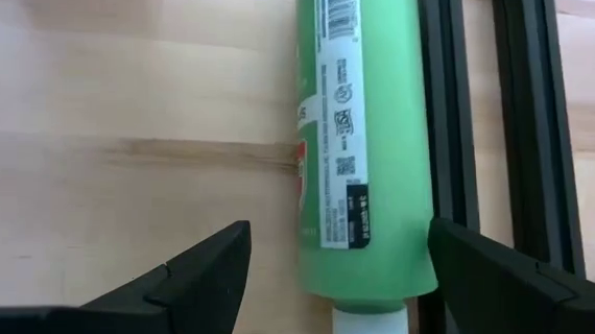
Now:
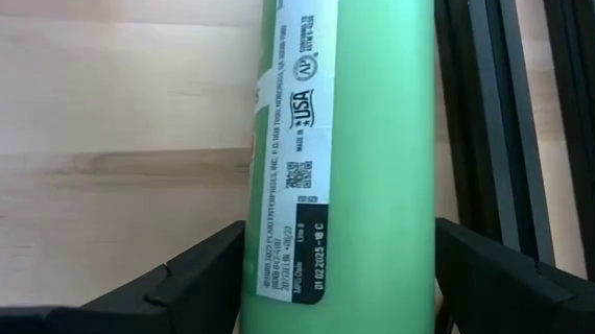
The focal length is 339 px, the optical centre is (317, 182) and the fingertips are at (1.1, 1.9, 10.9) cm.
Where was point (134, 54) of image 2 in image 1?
[173, 66]
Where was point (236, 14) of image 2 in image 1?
[257, 41]
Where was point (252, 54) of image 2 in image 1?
[270, 72]
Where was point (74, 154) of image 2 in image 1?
[125, 139]
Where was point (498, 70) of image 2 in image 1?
[448, 97]
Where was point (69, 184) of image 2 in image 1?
[120, 162]
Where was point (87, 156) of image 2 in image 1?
[134, 141]
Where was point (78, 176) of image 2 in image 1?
[128, 157]
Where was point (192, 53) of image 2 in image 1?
[221, 69]
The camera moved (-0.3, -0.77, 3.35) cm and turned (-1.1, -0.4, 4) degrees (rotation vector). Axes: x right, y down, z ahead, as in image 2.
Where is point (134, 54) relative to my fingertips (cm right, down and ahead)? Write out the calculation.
In image 1: (173, 66)
Lens distortion: small
Without the rotation = (173, 66) rotated by (1.1, 0.4, -4) degrees = (167, 69)
Parallax in x = 167 - 134 = 33 px
Pixels from centre = 167 - 317 = -150 px
Depth = (focal length * move right - pixels from centre * move ahead) / parallax = (339 * (-0.3) - (-150) * 3.35) / 33 = (-101.7 - (-502.5)) / 33 = 400.8 / 33 = 12.1 cm
Right of the camera = (x - centre x) * depth / focal length = (134 - 317) * 12.1 / 339 = -6.5 cm
Down from the camera = (y - centre y) * depth / focal length = (54 - 182) * 12.1 / 339 = -4.6 cm
Offset = (right, down, depth) - fingertips = (-6.5, -4.6, 12.1) - (1.1, 1.9, 10.9) = (-7.6, -6.5, 1.2) cm
Would the fingertips close on that exact spot? no
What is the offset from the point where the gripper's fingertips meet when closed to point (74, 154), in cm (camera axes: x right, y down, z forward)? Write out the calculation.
In image 1: (125, 139)
Lens distortion: small
Without the rotation = (125, 139) rotated by (1.1, 0.4, -4) degrees = (125, 146)
Parallax in x = 125 - 74 = 51 px
Pixels from centre = 125 - 317 = -192 px
Depth = (focal length * move right - pixels from centre * move ahead) / parallax = (339 * (-0.3) - (-192) * 3.35) / 51 = (-101.7 - (-643.2)) / 51 = 541.5 / 51 = 10.6 cm
Right of the camera = (x - centre x) * depth / focal length = (74 - 317) * 10.6 / 339 = -7.6 cm
Down from the camera = (y - centre y) * depth / focal length = (154 - 182) * 10.6 / 339 = -0.9 cm
Offset = (right, down, depth) - fingertips = (-7.6, -0.9, 10.6) - (1.1, 1.9, 10.9) = (-8.7, -2.8, -0.3) cm
Would the fingertips close on that exact spot? no
